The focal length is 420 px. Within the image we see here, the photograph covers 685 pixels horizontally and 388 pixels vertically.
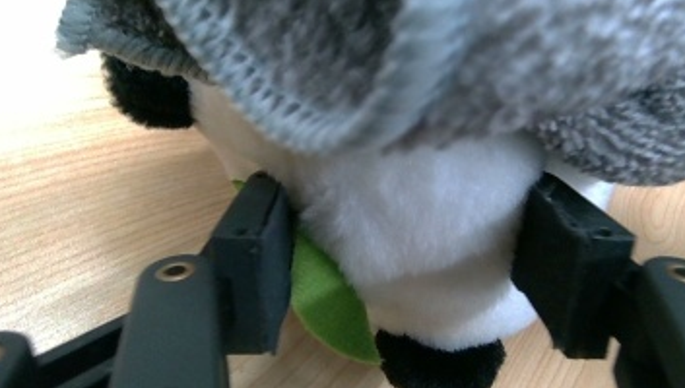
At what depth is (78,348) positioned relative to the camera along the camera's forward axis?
0.214ft

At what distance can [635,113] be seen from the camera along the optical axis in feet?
0.274

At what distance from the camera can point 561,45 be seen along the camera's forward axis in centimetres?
6.3

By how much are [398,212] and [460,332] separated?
3.5cm

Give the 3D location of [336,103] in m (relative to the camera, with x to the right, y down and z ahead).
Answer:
(-0.001, -0.016, 0.077)

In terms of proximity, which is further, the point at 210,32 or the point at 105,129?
the point at 105,129

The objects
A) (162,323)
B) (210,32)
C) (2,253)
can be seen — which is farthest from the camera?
(2,253)

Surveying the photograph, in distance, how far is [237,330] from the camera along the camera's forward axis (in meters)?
0.076

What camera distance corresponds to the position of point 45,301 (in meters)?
0.112

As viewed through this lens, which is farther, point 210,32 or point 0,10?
point 0,10

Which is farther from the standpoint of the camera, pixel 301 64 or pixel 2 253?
pixel 2 253

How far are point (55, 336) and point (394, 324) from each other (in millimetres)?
86

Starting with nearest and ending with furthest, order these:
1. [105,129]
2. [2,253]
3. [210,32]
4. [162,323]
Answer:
[162,323]
[210,32]
[2,253]
[105,129]

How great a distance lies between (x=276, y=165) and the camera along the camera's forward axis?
0.304 feet

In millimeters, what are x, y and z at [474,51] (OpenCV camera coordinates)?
(21, -22, 65)

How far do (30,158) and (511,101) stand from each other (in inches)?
5.50

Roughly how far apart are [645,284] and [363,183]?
0.169 feet

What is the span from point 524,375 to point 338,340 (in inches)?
4.01

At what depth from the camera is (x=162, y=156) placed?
0.498ft

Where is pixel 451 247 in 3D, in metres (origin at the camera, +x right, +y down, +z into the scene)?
(0.022, 0.011, 0.084)

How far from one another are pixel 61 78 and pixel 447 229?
149mm

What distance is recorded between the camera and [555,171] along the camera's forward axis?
0.088 meters

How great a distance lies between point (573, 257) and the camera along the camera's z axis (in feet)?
0.228
